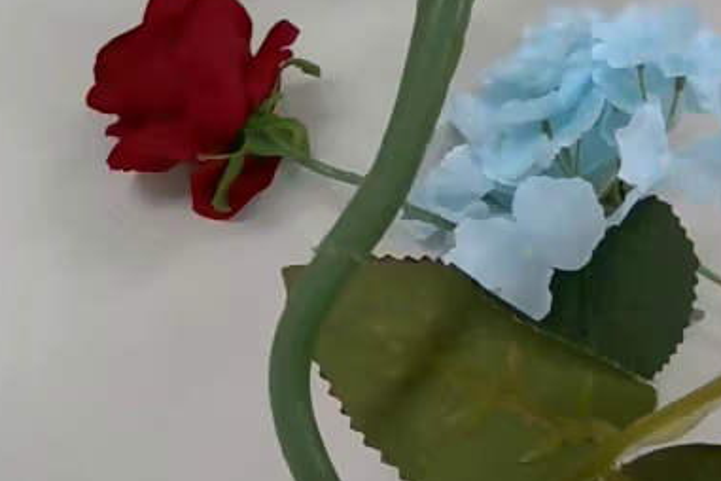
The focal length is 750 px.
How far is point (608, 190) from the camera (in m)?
0.289
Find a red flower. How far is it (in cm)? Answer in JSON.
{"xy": [190, 78], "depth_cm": 27.9}
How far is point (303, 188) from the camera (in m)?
0.350
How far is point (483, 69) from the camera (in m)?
0.388
